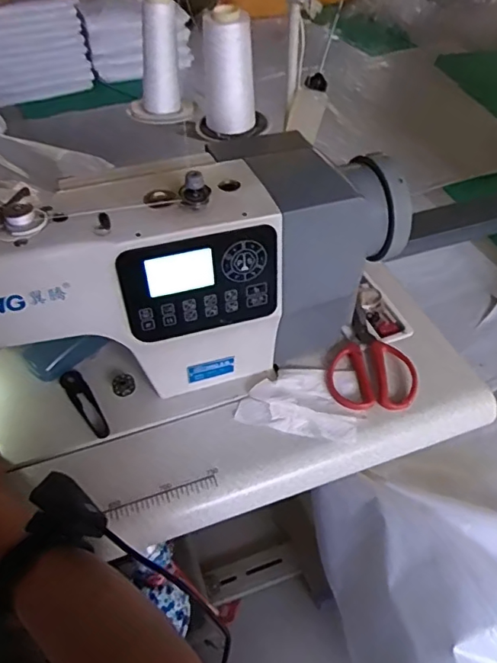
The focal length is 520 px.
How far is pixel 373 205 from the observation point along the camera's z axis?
21.06 inches

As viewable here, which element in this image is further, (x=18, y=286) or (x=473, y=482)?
(x=473, y=482)

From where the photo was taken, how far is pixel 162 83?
2.884 ft

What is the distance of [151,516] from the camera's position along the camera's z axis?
1.712 ft

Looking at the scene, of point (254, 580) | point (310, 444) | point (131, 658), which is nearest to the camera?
point (131, 658)

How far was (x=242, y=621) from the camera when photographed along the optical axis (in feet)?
3.746

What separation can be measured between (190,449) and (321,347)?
0.675ft

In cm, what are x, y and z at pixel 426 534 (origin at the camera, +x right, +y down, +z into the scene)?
(23.4, 26.7, 68.3)

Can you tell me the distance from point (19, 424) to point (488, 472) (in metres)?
0.674

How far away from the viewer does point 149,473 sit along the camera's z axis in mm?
579

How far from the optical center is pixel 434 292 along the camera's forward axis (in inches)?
73.25

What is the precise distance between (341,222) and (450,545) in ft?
1.436

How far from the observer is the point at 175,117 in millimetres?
923

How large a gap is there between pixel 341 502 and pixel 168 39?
78.0 cm

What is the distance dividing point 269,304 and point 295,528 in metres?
0.826

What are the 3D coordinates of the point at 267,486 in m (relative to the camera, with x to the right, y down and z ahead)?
(0.020, 0.164, 0.551)

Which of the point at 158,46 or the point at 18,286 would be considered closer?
the point at 18,286

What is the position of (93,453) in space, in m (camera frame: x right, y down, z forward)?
(-0.170, 0.134, 0.569)

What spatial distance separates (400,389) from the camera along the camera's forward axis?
60.4cm

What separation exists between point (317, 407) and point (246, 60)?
0.527 metres

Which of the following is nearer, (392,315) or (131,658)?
(131,658)

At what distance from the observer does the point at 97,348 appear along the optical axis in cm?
65.1

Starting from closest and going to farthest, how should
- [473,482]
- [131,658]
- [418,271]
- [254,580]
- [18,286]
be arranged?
[131,658], [18,286], [473,482], [254,580], [418,271]
